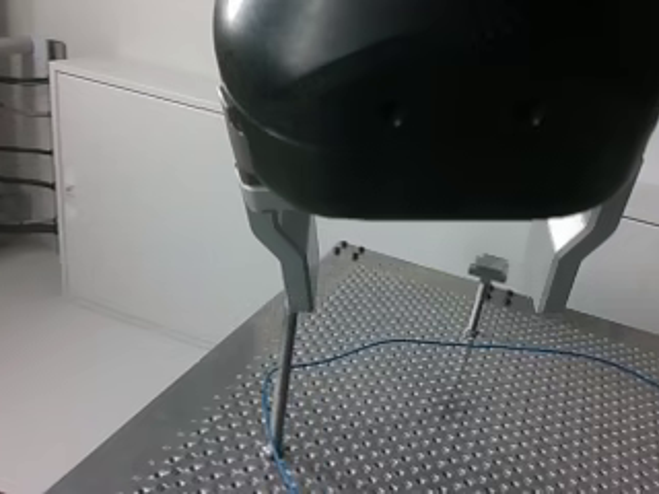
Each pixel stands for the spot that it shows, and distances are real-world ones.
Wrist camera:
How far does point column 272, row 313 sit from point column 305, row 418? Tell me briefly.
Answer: Around 19.5cm, point to point.
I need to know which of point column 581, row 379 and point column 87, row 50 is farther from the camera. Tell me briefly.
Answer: Point column 87, row 50, I'd say.
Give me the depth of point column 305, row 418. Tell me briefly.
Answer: It's 60.9cm away.
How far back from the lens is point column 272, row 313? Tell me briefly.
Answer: It's 77.8cm away.
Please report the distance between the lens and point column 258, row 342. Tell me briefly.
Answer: Roughly 71.8cm from the viewpoint.
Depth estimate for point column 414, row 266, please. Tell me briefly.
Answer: It's about 96.5cm away.
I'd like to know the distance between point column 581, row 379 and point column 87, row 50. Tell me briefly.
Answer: approx 176.7cm
